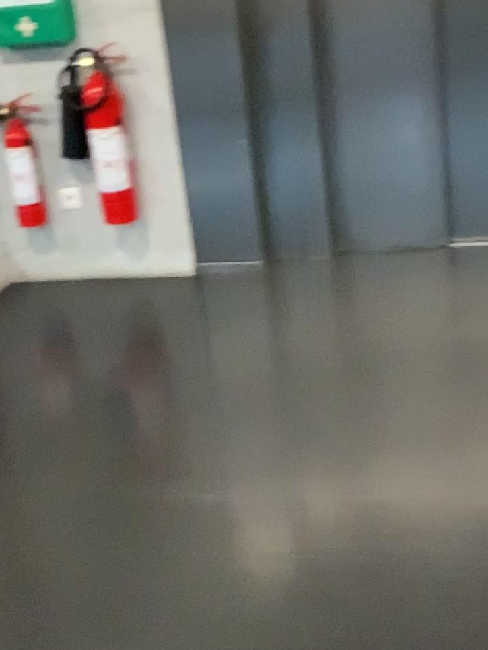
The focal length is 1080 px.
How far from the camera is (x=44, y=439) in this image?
308 centimetres

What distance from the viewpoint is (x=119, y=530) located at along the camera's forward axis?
2.61 metres

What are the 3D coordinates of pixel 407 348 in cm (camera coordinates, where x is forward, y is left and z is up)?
(335, -50, -7)

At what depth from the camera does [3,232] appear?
438cm

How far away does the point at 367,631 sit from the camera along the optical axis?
7.19 ft

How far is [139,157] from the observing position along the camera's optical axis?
409 cm

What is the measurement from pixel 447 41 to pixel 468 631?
2432 mm

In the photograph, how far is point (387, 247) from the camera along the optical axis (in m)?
4.28

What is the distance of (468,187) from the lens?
415 cm

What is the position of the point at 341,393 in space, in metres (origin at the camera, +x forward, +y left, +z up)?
(3.13, -0.28, -0.20)

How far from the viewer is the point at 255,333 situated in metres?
3.59

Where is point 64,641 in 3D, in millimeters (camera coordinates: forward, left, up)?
(2265, 362, -633)

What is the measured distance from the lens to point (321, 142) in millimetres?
4095
